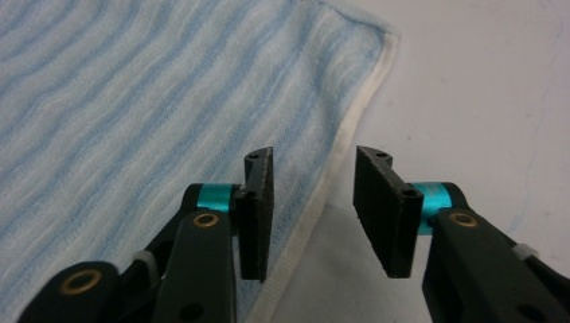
**What distance separates pixel (x=352, y=276) from the camera, in mm? Return JSON.**
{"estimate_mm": 103}

**Find the depth of pixel (x=278, y=143). Report lengths in mm. Return JSON.**
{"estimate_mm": 126}

**Would pixel (x=542, y=163) be more than 84 millimetres from the camera in this shot? Return JSON.**
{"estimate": true}

**How far back from the lens is pixel (x=319, y=76), in mm? Return JSON.**
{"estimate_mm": 141}

**Which of these is closer to the viewer: pixel (x=90, y=183) or pixel (x=456, y=207)? Return JSON.**
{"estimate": "pixel (x=456, y=207)"}

**What's the camera depth reading for pixel (x=260, y=132), in mm? Return JSON.**
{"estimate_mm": 128}

